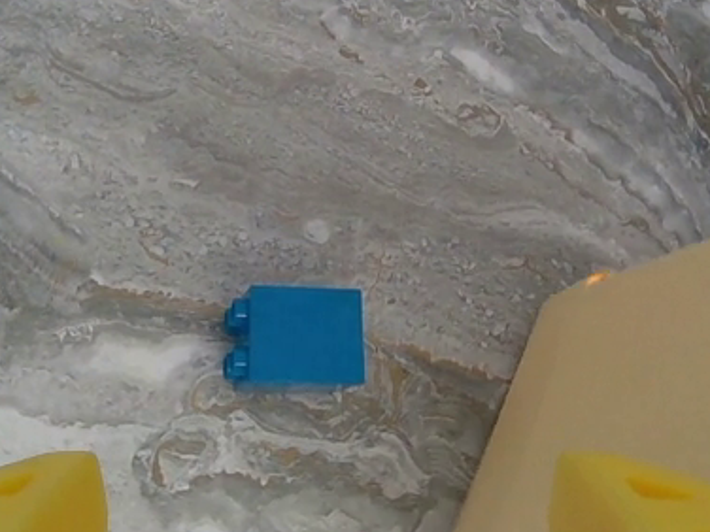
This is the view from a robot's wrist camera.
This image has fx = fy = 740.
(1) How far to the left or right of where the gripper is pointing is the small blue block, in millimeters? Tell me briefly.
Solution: 9 millimetres to the left, more or less.
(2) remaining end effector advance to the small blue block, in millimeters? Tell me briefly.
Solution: 133 millimetres along the approach axis.
